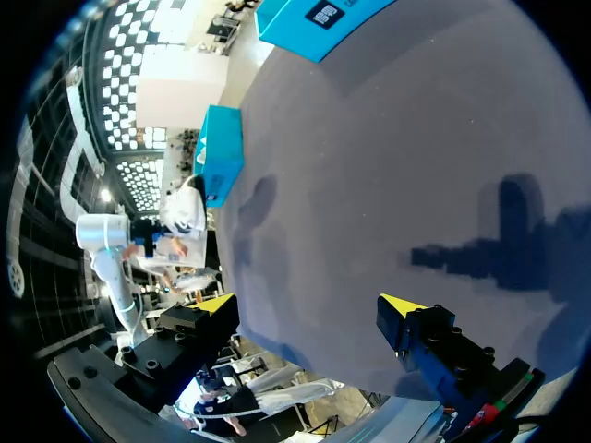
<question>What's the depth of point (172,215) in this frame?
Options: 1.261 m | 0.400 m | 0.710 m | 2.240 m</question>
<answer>0.400 m</answer>
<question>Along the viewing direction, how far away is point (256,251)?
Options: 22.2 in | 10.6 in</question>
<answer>22.2 in</answer>
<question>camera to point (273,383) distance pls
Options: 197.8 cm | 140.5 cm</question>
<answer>140.5 cm</answer>
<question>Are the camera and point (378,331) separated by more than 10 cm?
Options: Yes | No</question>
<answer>Yes</answer>
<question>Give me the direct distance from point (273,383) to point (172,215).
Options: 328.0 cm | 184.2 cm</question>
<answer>184.2 cm</answer>
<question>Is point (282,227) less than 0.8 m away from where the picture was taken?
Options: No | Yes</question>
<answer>Yes</answer>
